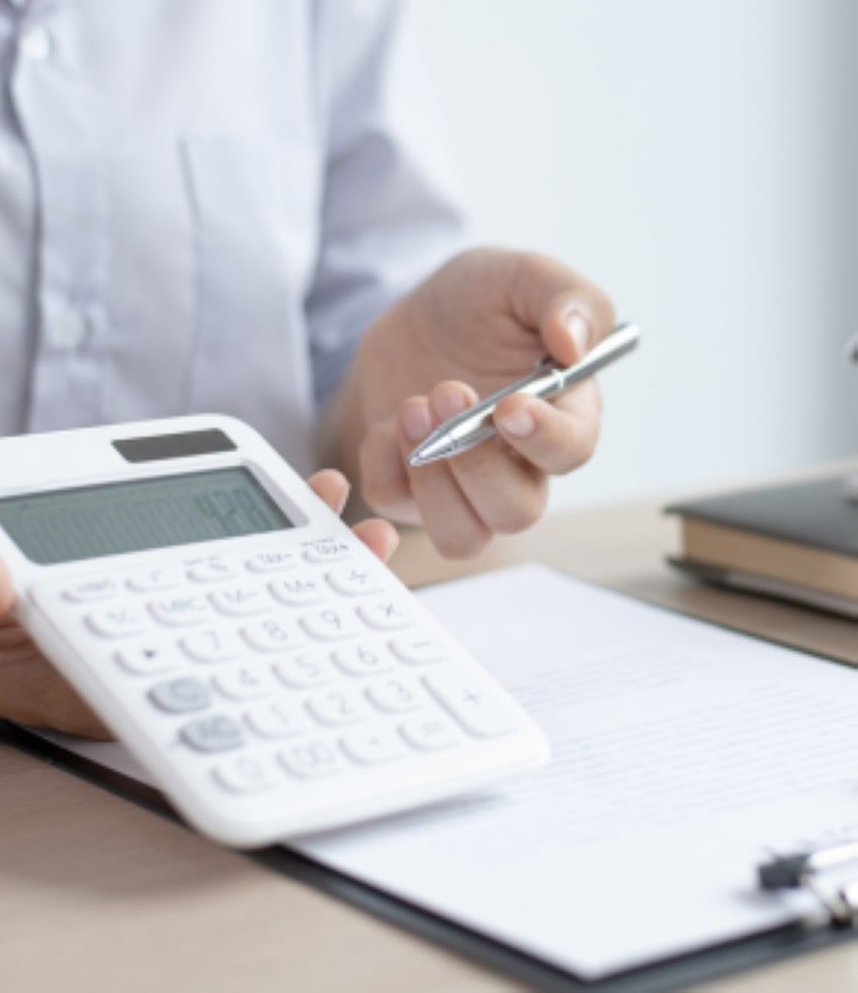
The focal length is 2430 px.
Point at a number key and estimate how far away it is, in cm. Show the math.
Pixel: (277, 720)
Opposite edges: (244, 718), (309, 723)
Span in pixels = √((309 − 244)² + (723 − 718)²) = 65 px
Physical span ≈ 1.7 cm
Distance = focal length × physical span ÷ span in pixels = 2430 × 1.7 ÷ 65 = 63.6 cm
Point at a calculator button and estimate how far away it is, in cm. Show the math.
Pixel: (471, 704)
Opposite edges: (425, 676), (514, 730)
Span in pixels = √((514 − 425)² + (730 − 676)²) = 104 px
Physical span ≈ 2.8 cm
Distance = focal length × physical span ÷ span in pixels = 2430 × 2.8 ÷ 104 = 65.4 cm
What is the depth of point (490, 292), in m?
0.910
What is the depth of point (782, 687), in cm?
71.4
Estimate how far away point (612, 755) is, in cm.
66.6
